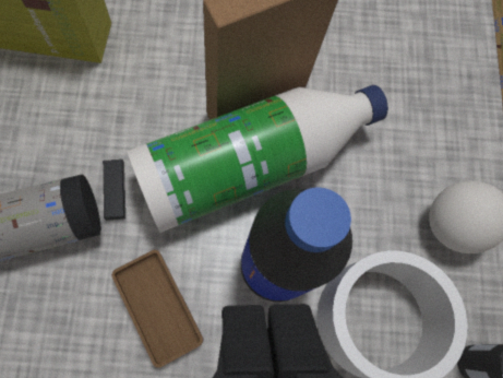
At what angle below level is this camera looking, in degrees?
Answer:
70
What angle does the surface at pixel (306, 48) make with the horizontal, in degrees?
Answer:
90
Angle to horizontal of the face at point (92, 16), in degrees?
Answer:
90
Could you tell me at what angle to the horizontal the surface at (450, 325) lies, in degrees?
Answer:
88
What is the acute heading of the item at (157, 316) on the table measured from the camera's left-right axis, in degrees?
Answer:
61
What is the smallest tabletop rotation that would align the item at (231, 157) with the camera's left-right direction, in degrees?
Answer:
24
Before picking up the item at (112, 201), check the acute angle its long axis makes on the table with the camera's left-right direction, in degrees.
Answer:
84
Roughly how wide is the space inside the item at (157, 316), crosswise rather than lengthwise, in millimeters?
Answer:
37
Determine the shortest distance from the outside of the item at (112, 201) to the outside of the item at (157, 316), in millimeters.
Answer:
36
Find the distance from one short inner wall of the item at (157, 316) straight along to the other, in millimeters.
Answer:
78
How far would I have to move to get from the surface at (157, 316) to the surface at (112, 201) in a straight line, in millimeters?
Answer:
100
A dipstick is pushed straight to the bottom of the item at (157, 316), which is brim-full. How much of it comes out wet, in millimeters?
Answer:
8
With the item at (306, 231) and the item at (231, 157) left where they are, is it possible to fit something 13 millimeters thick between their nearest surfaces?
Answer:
Yes
